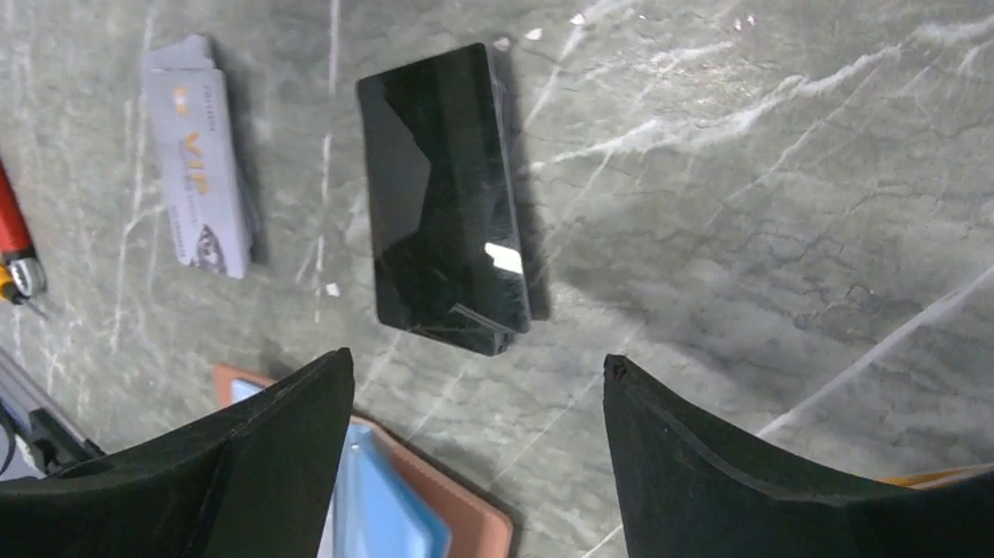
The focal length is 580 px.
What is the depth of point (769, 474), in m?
0.072
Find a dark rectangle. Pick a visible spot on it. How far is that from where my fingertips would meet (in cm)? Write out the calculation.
Where the fingertips would meet: at (474, 365), depth ≈ 14.9 cm
Dark rectangle: at (452, 296), depth ≈ 19.3 cm
Forward = object depth - fingertip depth = 19.3 - 14.9 = 4.4 cm
Right of the fingertips ≈ -0.9 cm
Down from the fingertips ≈ -1.8 cm
Distance = sqrt(forward^2 + right^2 + down^2) = sqrt(4.4^2 + (-0.9)^2 + (-1.8)^2) = 4.8 cm
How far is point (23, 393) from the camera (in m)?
0.522
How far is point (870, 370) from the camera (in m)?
0.134
